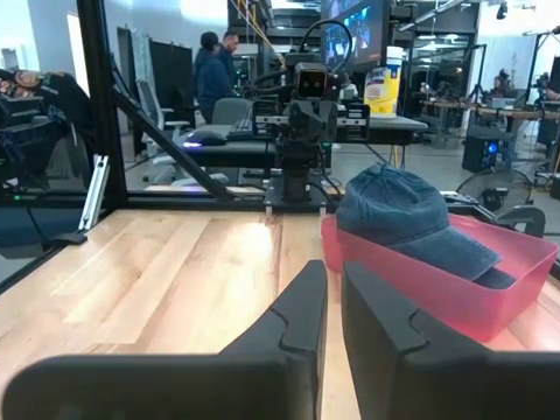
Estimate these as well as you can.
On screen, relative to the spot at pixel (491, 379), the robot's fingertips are higher.
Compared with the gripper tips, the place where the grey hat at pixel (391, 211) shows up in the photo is higher.
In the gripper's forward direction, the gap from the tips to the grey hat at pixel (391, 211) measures 35.1 centimeters.
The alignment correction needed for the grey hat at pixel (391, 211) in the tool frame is 10.5 centimeters right and 10.9 centimeters down.
